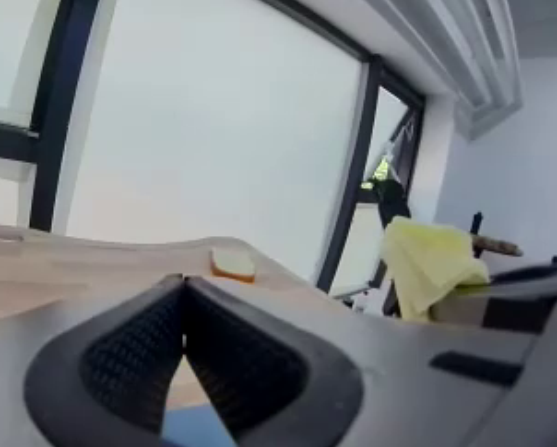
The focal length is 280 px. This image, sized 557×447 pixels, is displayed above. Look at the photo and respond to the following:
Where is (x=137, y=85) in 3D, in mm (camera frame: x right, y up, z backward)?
(-491, 487, -825)

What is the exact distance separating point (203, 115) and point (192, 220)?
0.46 m

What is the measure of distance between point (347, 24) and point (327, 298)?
1.39m

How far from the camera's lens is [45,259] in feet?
1.38

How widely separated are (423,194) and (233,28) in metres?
2.08

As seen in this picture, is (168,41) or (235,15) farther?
(235,15)

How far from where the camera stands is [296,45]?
4.213 feet

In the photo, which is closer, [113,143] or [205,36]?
[113,143]

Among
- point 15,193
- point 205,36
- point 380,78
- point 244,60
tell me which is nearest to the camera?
point 15,193

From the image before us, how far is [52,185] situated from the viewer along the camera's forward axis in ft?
2.21

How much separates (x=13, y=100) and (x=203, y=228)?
93.7 cm

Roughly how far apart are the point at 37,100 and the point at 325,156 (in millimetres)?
1501

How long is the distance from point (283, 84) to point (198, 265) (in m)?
1.04

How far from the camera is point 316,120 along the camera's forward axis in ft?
5.07

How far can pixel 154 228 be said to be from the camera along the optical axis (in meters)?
1.08

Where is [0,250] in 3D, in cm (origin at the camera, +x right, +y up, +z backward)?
(-50.0, -9.2, -36.8)

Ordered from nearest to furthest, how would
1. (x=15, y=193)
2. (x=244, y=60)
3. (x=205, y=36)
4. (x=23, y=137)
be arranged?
(x=23, y=137) < (x=15, y=193) < (x=205, y=36) < (x=244, y=60)

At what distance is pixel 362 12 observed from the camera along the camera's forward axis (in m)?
1.16

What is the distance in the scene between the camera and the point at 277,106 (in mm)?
1319

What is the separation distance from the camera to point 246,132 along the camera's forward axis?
1235 mm

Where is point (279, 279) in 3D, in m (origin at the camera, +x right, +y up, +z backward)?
(0.005, -0.137, -0.721)

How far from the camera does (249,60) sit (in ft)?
3.69

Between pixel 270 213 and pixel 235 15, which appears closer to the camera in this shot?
pixel 235 15
